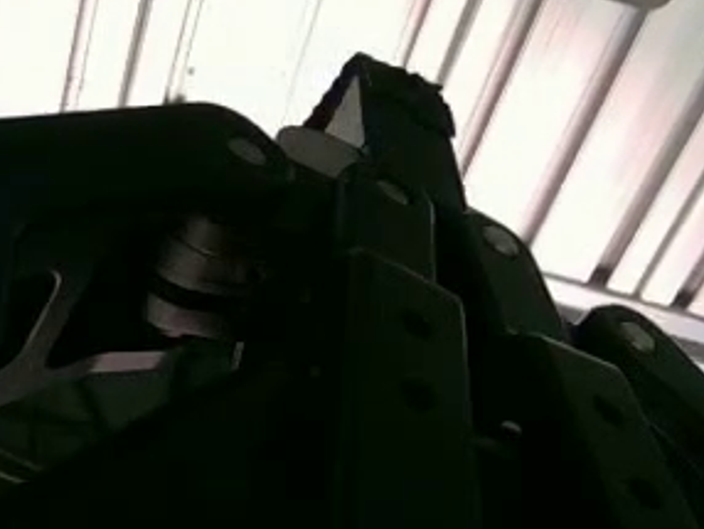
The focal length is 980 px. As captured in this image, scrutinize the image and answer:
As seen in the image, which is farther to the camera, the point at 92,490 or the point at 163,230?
the point at 163,230

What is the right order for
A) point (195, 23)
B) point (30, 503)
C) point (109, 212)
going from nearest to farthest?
point (30, 503), point (109, 212), point (195, 23)

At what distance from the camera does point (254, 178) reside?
10.7 cm

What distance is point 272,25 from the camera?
0.373m

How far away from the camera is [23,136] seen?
0.094 m

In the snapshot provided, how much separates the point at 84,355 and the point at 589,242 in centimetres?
35.3

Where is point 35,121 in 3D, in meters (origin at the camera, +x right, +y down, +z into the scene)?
(-0.032, -0.014, 0.097)

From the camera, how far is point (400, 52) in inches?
14.91

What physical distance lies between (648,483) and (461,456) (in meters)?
0.019

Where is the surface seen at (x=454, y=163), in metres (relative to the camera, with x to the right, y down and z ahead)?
(0.015, -0.015, 0.145)

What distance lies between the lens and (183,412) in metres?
0.081

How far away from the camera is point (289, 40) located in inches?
14.83

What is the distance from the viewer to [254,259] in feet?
0.363

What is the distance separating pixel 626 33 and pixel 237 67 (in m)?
0.152

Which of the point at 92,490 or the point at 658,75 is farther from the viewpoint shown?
the point at 658,75

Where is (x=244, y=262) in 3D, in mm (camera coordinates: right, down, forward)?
(-12, 0, 110)

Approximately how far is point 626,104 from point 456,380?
1.068ft

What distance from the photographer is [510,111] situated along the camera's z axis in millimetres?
394

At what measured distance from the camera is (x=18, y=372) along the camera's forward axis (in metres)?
0.093

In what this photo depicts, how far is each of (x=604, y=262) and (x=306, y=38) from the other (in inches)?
6.58

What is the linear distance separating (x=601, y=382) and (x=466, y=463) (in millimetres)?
27

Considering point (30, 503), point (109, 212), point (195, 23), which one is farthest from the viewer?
point (195, 23)
